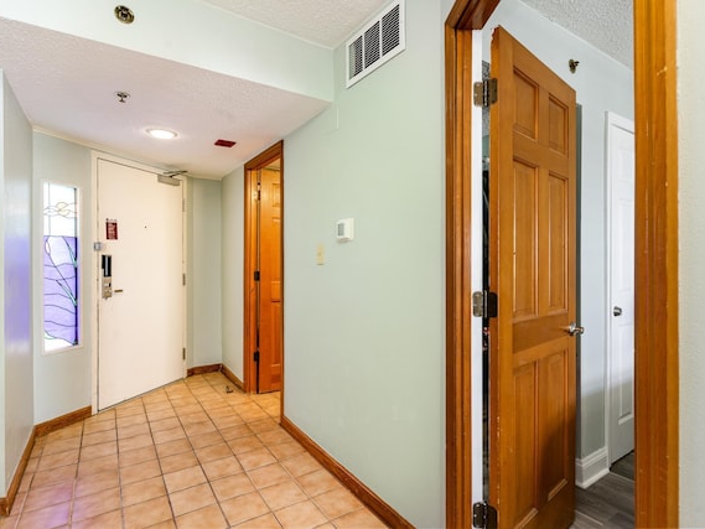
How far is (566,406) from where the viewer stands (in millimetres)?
1778

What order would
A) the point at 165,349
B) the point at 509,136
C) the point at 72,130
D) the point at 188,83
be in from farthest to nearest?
the point at 165,349, the point at 72,130, the point at 188,83, the point at 509,136

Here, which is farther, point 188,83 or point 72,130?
point 72,130

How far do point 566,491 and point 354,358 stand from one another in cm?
112

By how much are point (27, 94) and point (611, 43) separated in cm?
322

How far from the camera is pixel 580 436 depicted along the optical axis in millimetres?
2118

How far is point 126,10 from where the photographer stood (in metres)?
1.63

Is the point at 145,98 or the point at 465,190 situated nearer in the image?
the point at 465,190

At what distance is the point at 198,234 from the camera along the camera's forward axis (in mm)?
4021

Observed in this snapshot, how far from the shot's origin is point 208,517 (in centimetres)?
181

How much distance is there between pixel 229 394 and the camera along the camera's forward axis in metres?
3.46

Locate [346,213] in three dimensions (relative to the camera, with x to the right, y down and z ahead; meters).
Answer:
(-0.04, -0.28, 2.11)

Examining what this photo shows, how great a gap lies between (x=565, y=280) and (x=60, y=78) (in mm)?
2596

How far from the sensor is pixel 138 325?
3338 mm

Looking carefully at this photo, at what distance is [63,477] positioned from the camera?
6.93 feet

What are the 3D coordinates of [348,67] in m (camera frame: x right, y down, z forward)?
(-0.02, -1.06, 2.07)

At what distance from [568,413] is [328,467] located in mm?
1308

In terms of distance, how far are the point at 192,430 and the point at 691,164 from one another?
3.02 metres

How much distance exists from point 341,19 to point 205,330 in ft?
10.7

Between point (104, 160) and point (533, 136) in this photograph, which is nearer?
point (533, 136)

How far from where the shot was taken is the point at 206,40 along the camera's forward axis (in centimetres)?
182

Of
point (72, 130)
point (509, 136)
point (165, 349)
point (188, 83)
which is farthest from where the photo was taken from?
point (165, 349)

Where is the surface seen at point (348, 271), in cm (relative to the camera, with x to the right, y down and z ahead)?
(-2, 4, 209)
